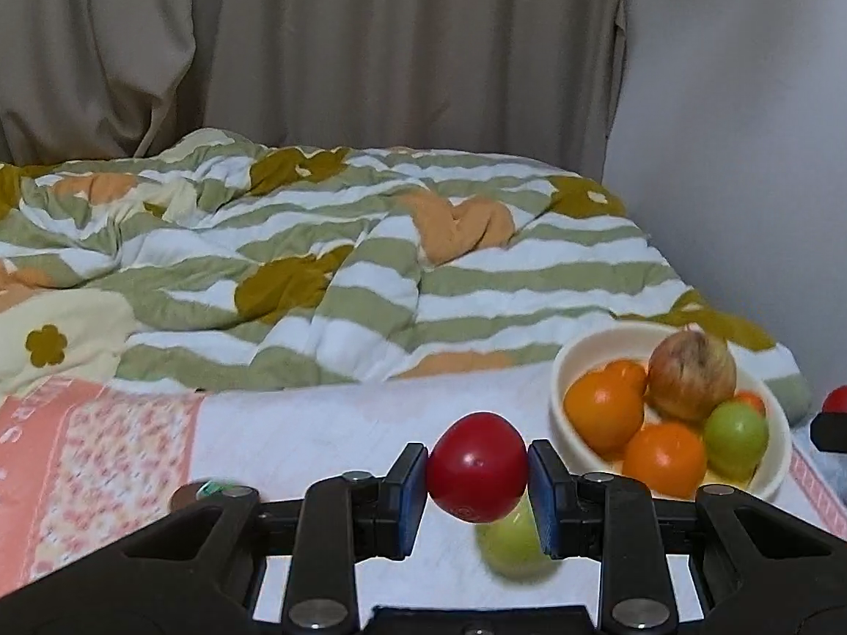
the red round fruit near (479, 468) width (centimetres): 3
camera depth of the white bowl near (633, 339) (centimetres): 46
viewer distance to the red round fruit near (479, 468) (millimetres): 141
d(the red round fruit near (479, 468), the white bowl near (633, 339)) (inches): 14
